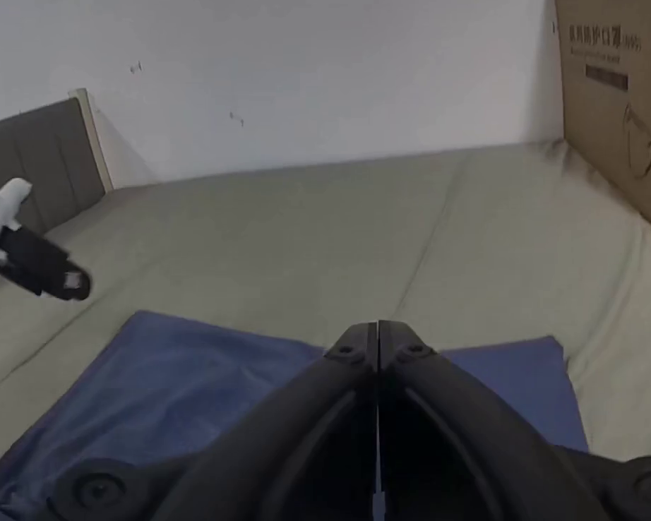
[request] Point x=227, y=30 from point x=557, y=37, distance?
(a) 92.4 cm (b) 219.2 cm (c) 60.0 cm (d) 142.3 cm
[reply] (a)
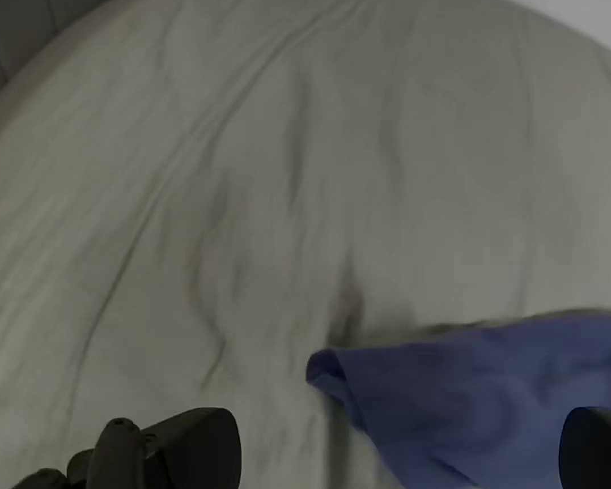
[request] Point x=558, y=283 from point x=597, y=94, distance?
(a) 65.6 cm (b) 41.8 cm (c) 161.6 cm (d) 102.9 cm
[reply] (b)
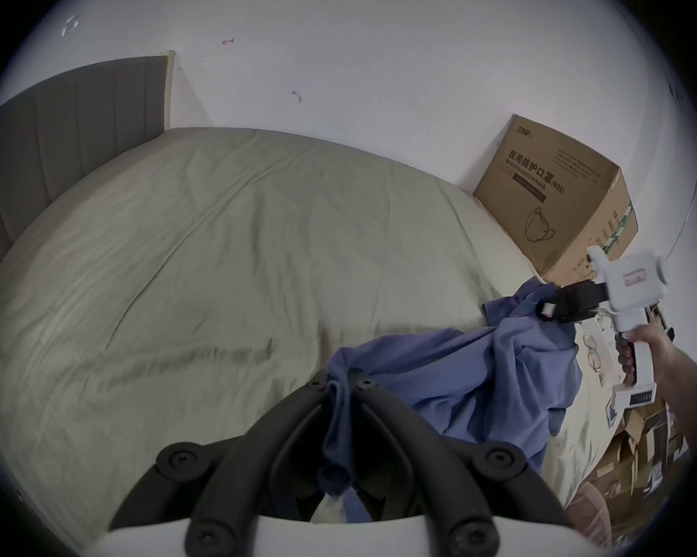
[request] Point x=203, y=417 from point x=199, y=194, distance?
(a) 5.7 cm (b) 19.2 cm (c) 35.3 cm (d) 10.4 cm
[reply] (c)
